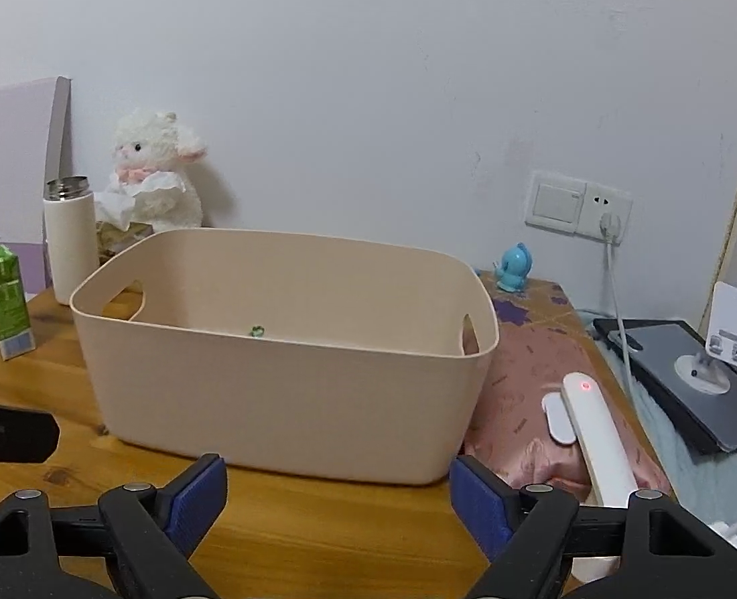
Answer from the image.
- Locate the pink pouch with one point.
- (543, 408)
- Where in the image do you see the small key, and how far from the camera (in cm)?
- I can't answer that: there isn't a small key in the photo.
